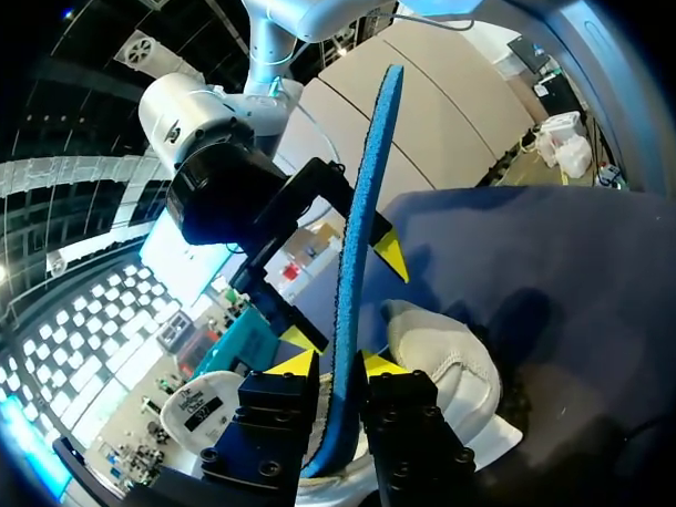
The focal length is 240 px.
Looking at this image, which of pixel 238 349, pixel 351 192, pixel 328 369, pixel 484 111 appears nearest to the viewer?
pixel 351 192

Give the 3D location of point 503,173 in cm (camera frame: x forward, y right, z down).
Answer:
(182.6, 165.9, -82.3)

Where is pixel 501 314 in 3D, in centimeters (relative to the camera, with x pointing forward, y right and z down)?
(17.5, 15.3, 5.6)

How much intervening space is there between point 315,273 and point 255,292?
168.4cm

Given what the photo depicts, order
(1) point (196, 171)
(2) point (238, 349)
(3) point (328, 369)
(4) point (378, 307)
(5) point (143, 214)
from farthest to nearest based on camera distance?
1. (5) point (143, 214)
2. (2) point (238, 349)
3. (4) point (378, 307)
4. (3) point (328, 369)
5. (1) point (196, 171)

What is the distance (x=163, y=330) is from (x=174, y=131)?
10.866 feet

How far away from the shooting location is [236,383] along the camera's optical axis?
0.14 metres

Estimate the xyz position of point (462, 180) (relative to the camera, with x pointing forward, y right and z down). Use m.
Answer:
(2.014, 1.232, -0.729)

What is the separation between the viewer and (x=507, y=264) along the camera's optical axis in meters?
0.21

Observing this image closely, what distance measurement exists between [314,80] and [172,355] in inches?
142.22

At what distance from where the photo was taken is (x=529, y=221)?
218 millimetres

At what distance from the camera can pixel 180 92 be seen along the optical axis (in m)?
0.16

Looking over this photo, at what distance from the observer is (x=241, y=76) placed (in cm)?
375.3

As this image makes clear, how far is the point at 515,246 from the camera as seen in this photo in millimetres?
216

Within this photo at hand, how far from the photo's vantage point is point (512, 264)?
20.5 cm

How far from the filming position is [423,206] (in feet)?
1.91

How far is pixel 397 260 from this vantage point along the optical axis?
158 mm

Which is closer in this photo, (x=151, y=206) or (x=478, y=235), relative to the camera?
(x=478, y=235)

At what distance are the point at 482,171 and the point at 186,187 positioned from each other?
256.3 cm

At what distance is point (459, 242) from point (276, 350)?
55.6 cm

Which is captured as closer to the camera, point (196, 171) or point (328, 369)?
point (196, 171)

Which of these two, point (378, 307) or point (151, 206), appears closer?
point (378, 307)

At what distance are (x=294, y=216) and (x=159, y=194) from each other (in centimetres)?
653.2
